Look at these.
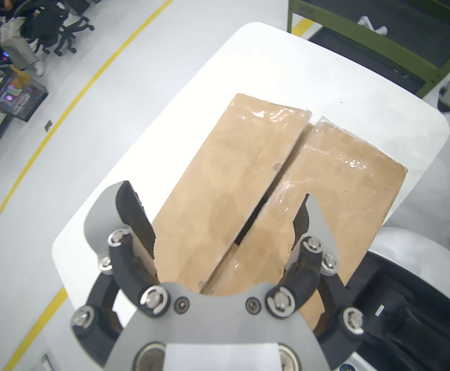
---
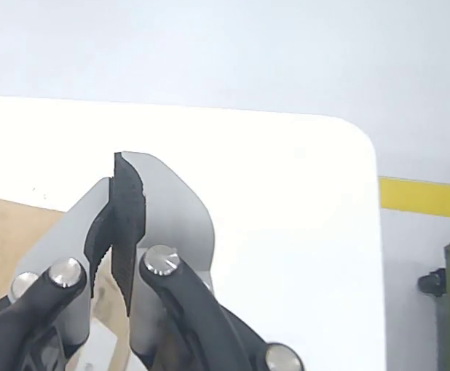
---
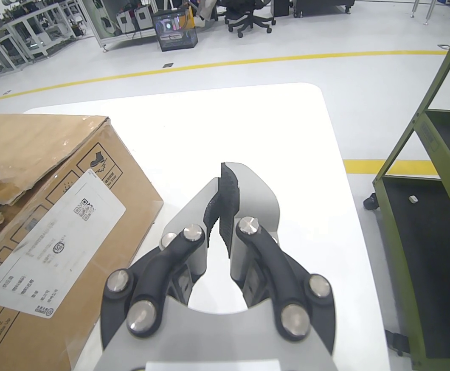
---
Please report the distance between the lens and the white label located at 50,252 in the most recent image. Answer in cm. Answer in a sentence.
From the lens, the white label located at 50,252 in the most recent image is about 18 cm away.
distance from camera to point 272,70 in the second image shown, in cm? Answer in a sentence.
Point 272,70 in the second image shown sits 134 cm from the camera.
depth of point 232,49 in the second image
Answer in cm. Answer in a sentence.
Along the camera's viewing axis, point 232,49 in the second image is 139 cm out.
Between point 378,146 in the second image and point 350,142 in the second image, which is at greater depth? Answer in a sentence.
From the camera's viewpoint, the farther of point 378,146 in the second image and point 350,142 in the second image is point 378,146 in the second image.
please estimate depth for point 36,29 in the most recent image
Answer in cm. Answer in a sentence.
Point 36,29 in the most recent image appears at a camera distance of 348 cm.
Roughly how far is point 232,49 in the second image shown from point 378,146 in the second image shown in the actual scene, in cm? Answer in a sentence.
Point 232,49 in the second image shown and point 378,146 in the second image shown are 62 cm apart.
